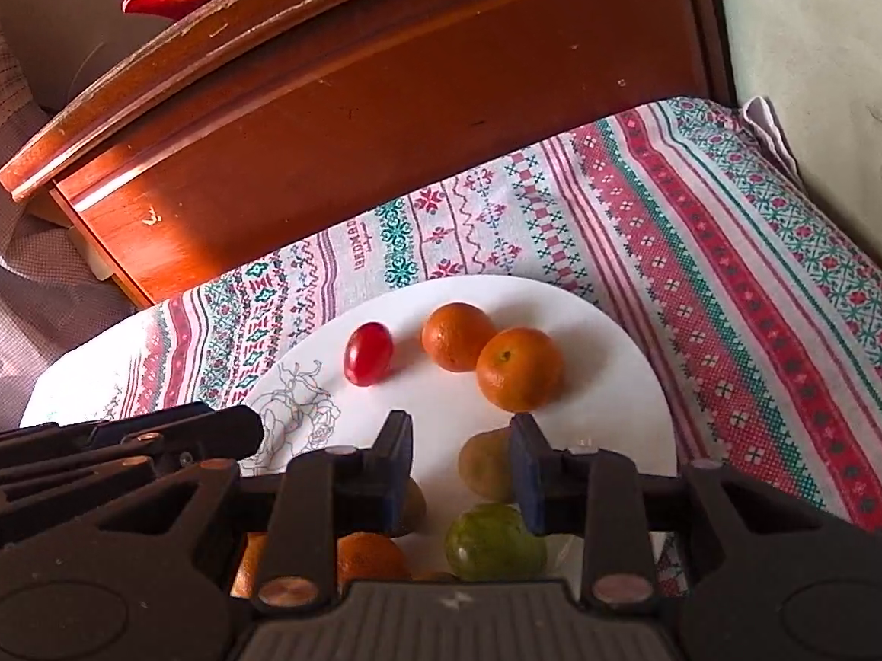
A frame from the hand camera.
Any idea how wide the red cherry tomato at (371, 349) is? Round it. Spell it out.
Answer: two centimetres
How long is the red cherry tomato at (371, 349) from one end to the other? Round it. Spell it out.
Answer: three centimetres
Is the white plate at (612, 403) nearer the camera than the red cherry tomato at (371, 349), or is it the reverse?
Answer: the white plate
